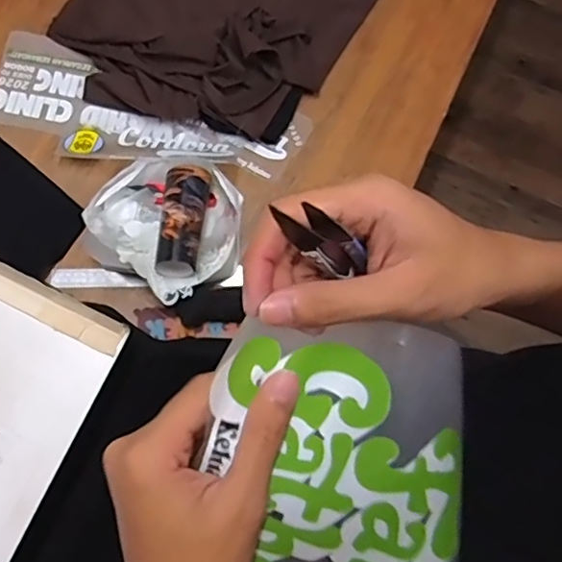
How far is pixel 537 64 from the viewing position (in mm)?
1863

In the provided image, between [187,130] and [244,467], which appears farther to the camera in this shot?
[187,130]

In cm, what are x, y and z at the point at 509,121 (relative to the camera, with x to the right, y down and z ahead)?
(63.2, -44.8, 180.1)

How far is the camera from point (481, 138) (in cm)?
176.9

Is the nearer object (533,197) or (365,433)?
(365,433)

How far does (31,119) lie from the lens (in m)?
0.793

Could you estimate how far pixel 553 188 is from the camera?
69.71 inches

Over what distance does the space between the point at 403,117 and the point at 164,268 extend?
400 mm

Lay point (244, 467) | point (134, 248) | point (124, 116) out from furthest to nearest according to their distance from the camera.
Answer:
1. point (124, 116)
2. point (134, 248)
3. point (244, 467)

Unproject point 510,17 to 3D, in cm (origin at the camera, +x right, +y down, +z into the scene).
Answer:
(64.9, -75.9, 185.6)

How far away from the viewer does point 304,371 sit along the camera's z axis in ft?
0.932

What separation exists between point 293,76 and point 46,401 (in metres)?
0.538

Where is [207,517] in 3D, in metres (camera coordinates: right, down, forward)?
(-0.032, 0.101, 0.244)

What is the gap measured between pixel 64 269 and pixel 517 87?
1.532m

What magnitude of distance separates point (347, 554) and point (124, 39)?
0.750 meters

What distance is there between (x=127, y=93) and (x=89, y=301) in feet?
0.948

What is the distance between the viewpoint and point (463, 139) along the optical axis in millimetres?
1755

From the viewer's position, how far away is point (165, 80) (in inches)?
31.07

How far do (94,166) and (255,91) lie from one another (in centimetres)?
24.1

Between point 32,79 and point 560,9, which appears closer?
point 32,79

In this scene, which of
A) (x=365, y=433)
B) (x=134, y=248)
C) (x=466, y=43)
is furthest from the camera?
(x=466, y=43)

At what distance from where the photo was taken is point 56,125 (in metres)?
0.793

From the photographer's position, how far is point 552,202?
176.4cm
